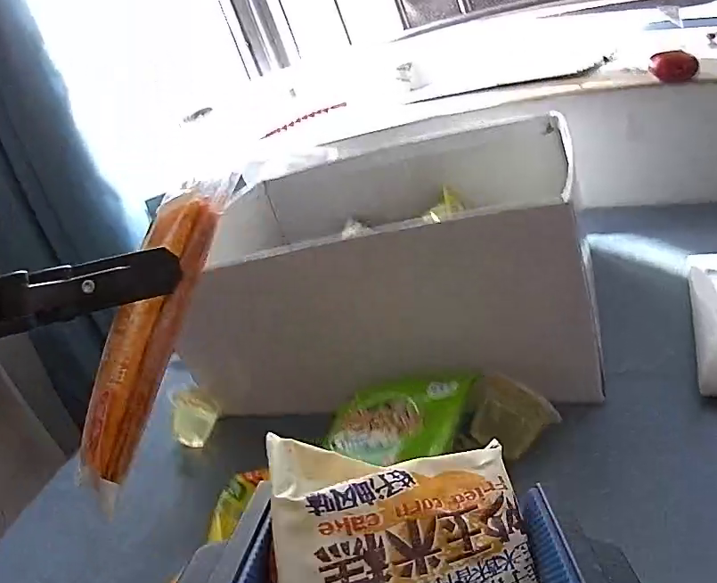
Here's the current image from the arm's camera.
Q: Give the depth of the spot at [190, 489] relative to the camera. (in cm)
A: Approx. 33.5 centimeters.
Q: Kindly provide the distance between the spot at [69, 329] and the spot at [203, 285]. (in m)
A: Approx. 0.634 meters.
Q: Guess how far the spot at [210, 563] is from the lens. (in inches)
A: Approx. 3.3 inches.
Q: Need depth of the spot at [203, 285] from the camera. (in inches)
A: Approx. 13.2 inches.
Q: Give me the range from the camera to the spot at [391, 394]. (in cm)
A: Approx. 28.8 centimeters.
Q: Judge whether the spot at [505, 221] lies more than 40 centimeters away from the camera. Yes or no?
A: No.
